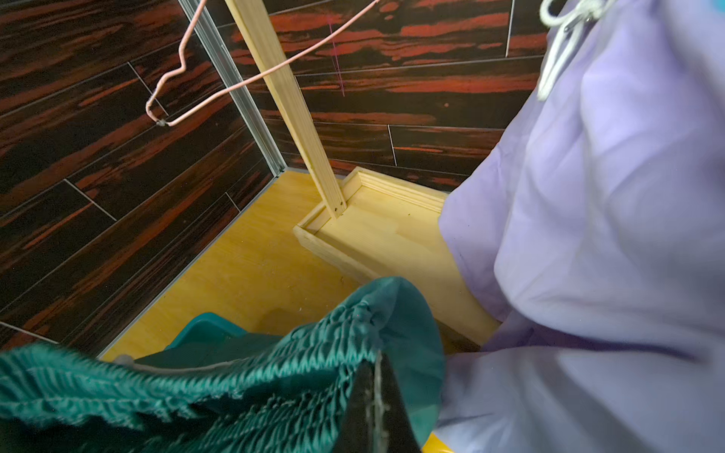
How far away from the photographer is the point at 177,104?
2.060ft

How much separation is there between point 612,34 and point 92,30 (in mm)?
789

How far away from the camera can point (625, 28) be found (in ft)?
0.339

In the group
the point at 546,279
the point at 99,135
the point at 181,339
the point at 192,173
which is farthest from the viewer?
the point at 192,173

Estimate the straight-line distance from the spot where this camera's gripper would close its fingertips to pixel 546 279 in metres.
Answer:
0.132

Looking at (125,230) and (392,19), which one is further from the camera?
(125,230)

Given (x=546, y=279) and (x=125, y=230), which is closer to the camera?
(x=546, y=279)

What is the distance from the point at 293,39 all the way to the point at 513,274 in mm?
602

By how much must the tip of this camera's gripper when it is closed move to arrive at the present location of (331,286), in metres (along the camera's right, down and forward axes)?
(-0.073, 0.066, 0.420)

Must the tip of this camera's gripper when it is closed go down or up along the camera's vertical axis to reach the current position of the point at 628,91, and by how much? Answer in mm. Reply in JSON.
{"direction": "up", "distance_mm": 98}

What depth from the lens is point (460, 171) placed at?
0.575 metres

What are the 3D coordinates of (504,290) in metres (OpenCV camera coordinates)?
(0.109, 0.049, 0.201)

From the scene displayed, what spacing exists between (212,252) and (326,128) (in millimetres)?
429

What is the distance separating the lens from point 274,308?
512 mm

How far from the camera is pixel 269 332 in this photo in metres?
0.479

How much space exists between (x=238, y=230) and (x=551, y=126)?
0.727 m

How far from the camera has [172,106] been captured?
621 mm

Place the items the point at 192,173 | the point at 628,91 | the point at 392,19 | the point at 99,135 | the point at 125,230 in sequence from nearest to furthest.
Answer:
the point at 628,91
the point at 392,19
the point at 99,135
the point at 125,230
the point at 192,173

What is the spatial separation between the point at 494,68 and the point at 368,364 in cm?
47.7

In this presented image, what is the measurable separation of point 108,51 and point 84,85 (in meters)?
0.081

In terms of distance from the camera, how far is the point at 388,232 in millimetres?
563

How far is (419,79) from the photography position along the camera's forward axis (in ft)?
1.569

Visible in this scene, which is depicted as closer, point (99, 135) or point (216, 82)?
point (99, 135)

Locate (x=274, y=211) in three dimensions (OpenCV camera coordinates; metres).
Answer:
(-0.265, -0.036, 0.723)

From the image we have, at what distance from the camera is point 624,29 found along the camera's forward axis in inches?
4.09

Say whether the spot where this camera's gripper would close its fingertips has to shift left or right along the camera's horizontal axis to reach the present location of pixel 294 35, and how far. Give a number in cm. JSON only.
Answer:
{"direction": "left", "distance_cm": 15.6}

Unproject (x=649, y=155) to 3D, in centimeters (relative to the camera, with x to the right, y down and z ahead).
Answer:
(9.9, -2.2, 8.9)
